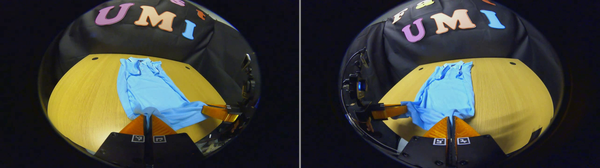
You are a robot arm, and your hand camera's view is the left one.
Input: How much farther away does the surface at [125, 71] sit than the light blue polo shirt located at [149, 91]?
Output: Looks like 5.7 centimeters.
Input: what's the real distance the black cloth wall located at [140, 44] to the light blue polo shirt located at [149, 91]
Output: It comes to 48.1 centimeters.
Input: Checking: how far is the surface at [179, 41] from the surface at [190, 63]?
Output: Roughly 37.6 centimeters in a straight line.
